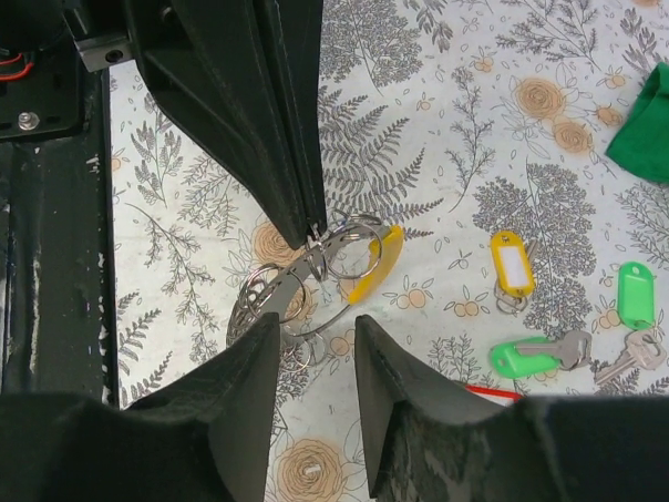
Query: To widen the gap between the yellow tag at pixel (510, 257) and the green tag at pixel (636, 279), which way in the picture should the yellow tag at pixel (510, 257) be slid, left or right? Return JSON.
Result: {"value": "left"}
Query: Scanning this image left to right, as in English, would you reach the yellow tag at pixel (510, 257) before or after the centre? Return JSON.
Result: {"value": "after"}
